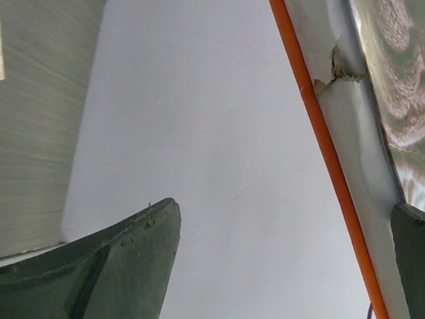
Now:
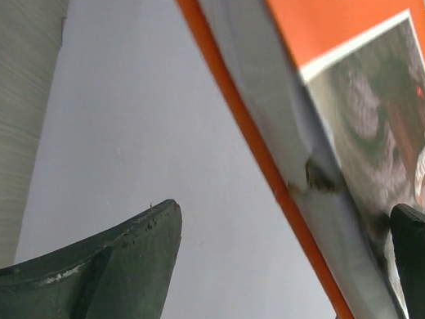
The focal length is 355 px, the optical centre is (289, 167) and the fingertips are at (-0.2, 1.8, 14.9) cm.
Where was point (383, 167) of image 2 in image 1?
[408, 82]
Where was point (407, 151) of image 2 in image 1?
out of view
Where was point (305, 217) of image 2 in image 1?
[325, 115]
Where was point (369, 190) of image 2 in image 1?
[393, 92]
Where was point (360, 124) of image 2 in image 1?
[390, 34]
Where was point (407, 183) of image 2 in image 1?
out of view
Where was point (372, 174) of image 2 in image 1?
[395, 81]
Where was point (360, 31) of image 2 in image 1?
out of view
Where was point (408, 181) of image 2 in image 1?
out of view
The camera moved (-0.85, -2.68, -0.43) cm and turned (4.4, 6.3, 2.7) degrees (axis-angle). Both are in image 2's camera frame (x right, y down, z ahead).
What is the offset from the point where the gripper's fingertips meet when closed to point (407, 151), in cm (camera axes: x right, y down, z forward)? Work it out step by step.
Match in image 1: out of view, so can't triangulate
Estimated depth: about 16.3 cm
Right of the camera = (x - centre x) * depth / focal length = (407 - 289) * 16.3 / 355 = 5.4 cm
Down from the camera = (y - centre y) * depth / focal length = (151 - 167) * 16.3 / 355 = -0.7 cm
Offset = (right, down, depth) - fingertips = (5.4, -0.7, 16.3) - (-0.2, 1.8, 14.9) = (5.6, -2.5, 1.4) cm
Is that point where the fingertips would close? no
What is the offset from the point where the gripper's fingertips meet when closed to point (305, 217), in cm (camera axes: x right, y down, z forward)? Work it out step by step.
Match in image 1: (325, 115)
Lens distortion: small
Without the rotation = (325, 115) rotated by (-4.4, -6.3, -2.7) degrees = (284, 142)
Disparity in y = 142 - 217 = -75 px
Pixels from centre = 142 - 167 = -25 px
Depth = (focal length * move down - pixels from centre * move ahead) / disparity = (355 * (-2.68) - (-25) * (-0.43)) / (-75) = (-951.4 - 10.75) / (-75) = -962.15 / (-75) = 12.8 cm
Right of the camera = (x - centre x) * depth / focal length = (305 - 289) * 12.8 / 355 = 0.6 cm
Down from the camera = (y - centre y) * depth / focal length = (217 - 167) * 12.8 / 355 = 1.8 cm
Offset = (right, down, depth) - fingertips = (0.6, 1.8, 12.8) - (-0.2, 1.8, 14.9) = (0.8, 0.0, -2.1) cm
Is that point where the fingertips would close? maybe
